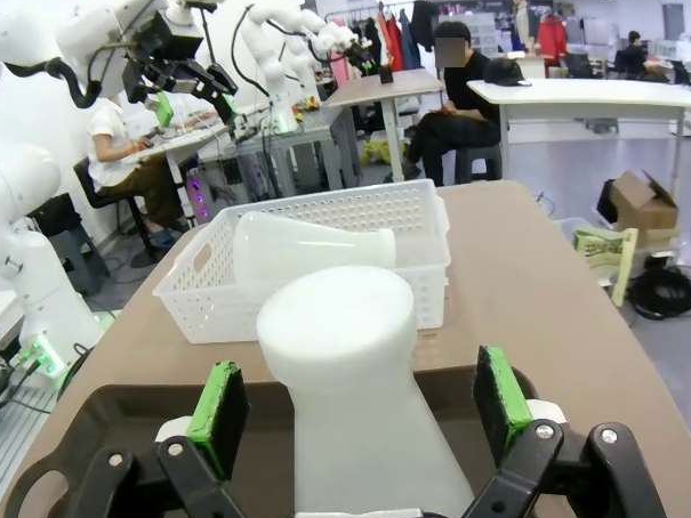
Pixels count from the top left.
Input: Pick the farther one: the flask at [352, 363] or the spot at pixel [191, 70]. Reply in plain English.
Output: As for the flask at [352, 363] and the spot at pixel [191, 70], the farther away is the spot at pixel [191, 70].
Input: What distance is there between the flask at [352, 363] and the spot at pixel [584, 26]? Give it in m. Reply in plain English.
Output: The vector from the flask at [352, 363] to the spot at pixel [584, 26] has a length of 6.03 metres.
Input: Distance of the spot at pixel [584, 26] from the lens? Give it in m. Reply in plain English.
Output: From where the picture was taken, the spot at pixel [584, 26] is about 4.21 metres away.
Input: What depth would a depth sensor at the camera report for the spot at pixel [531, 24]? Give it in m. Reply in plain English.
Output: Relative to the camera, the spot at pixel [531, 24] sits at a depth of 4.49 metres.
Input: What is the direct line distance between the spot at pixel [568, 394] and the spot at pixel [21, 119]? Give it in m. Reply in plain English.
Output: The spot at pixel [568, 394] and the spot at pixel [21, 119] are 3.04 metres apart.
